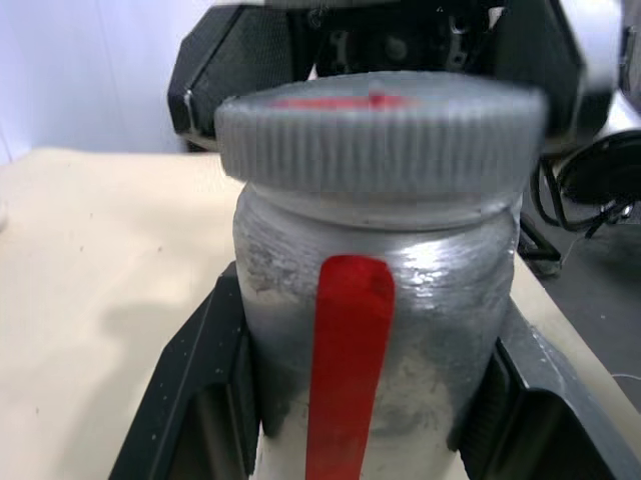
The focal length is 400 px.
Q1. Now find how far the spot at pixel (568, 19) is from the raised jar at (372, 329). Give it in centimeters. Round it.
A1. about 6 centimeters

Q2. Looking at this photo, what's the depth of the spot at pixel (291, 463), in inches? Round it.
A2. about 3 inches

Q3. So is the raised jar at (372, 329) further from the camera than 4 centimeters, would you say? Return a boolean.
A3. true

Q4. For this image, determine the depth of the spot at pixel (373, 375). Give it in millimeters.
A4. about 58 millimeters

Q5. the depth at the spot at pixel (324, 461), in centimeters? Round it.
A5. about 7 centimeters

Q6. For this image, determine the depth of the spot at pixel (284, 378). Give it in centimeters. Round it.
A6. about 6 centimeters

